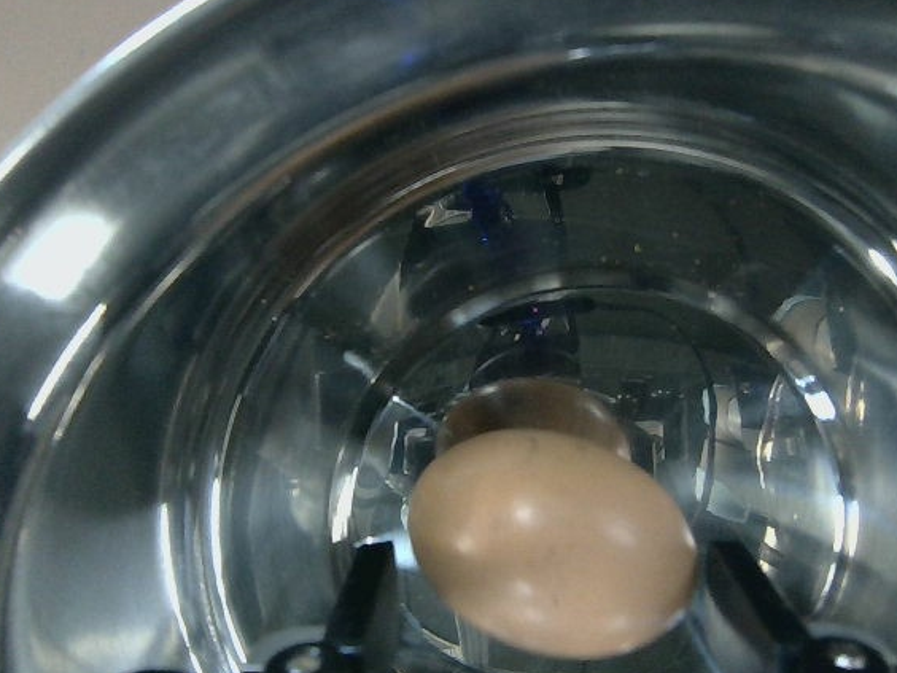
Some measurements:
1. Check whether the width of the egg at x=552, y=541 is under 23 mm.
no
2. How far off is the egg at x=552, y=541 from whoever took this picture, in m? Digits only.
0.133
